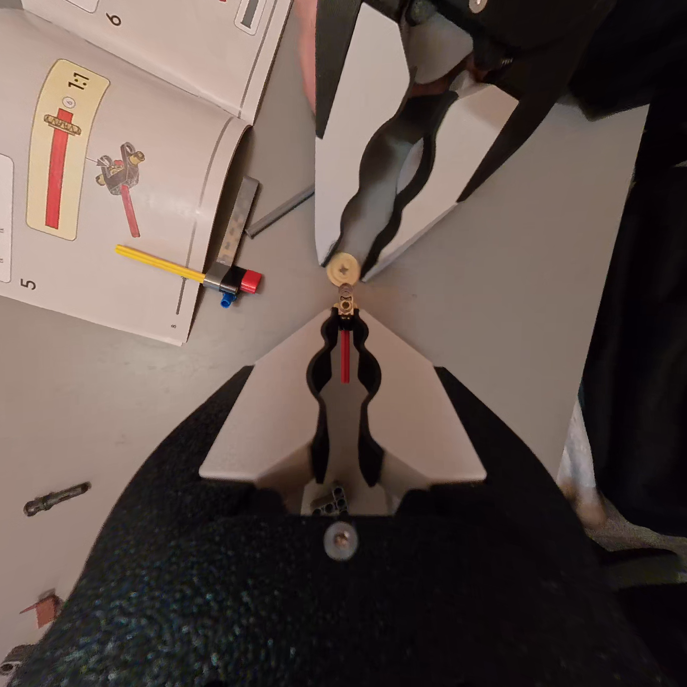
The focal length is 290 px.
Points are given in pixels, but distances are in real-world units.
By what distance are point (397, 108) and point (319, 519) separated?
14.0 cm

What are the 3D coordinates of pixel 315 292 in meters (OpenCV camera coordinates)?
(-0.017, -0.031, 0.175)

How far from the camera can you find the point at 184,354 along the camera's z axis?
160 millimetres

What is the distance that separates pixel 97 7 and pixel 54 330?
0.153m

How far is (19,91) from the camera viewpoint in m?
0.117

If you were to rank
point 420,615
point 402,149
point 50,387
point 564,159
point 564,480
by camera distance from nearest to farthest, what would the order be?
point 420,615
point 50,387
point 402,149
point 564,159
point 564,480

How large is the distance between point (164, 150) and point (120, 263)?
0.057 meters

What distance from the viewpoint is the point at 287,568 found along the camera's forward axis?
0.047 meters

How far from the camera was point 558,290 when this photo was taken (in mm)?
219

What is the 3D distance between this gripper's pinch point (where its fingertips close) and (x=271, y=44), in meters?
0.153

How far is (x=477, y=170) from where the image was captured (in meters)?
0.128

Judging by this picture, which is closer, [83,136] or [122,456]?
[83,136]

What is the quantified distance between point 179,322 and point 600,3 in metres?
0.209

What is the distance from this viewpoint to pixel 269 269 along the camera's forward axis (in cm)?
16.7

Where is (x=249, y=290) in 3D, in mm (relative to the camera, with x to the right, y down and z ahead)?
(-50, -28, 154)

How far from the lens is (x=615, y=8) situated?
16.2 centimetres

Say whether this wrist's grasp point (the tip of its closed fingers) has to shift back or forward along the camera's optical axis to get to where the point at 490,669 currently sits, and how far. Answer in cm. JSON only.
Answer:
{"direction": "back", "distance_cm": 11.5}

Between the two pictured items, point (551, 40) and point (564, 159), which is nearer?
point (551, 40)

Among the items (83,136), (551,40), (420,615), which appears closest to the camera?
(420,615)

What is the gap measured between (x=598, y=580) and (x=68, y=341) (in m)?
0.211

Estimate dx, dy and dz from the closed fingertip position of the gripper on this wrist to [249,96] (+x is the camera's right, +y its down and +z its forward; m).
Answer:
(-0.050, -0.118, 0.002)

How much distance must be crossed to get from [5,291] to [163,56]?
0.452 ft

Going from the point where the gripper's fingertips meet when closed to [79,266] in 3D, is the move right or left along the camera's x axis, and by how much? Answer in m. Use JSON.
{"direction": "left", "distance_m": 0.126}

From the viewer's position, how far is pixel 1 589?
147 millimetres

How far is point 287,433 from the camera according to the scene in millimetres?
74

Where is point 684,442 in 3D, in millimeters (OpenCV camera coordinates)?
(279, 81, 236)

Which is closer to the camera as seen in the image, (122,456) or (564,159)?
(122,456)
